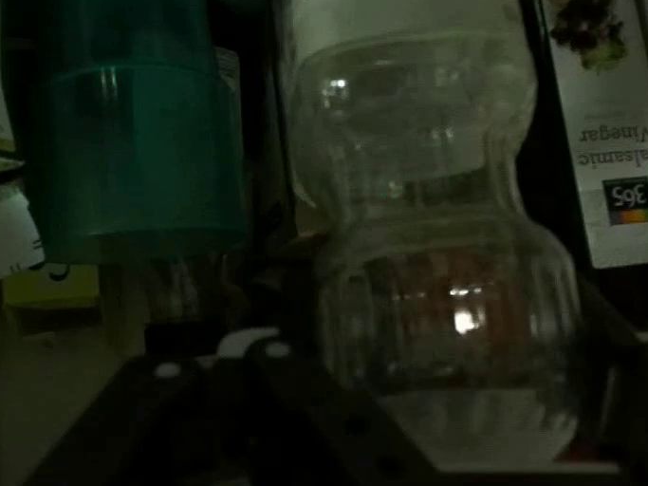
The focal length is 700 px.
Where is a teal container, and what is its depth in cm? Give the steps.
Position in the image: (133, 135)
Edge pixels: (40, 80), (215, 68)
Apparent size = √((215 − 40)² + (80 − 68)²) = 175 px
Actual size ≈ 6.7 cm
Distance from the camera = focal length × actual size / apparent size = 700 × 6.7 / 175 = 26.8 cm
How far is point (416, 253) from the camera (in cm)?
15.3
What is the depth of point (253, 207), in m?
0.414
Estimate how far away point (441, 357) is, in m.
0.142
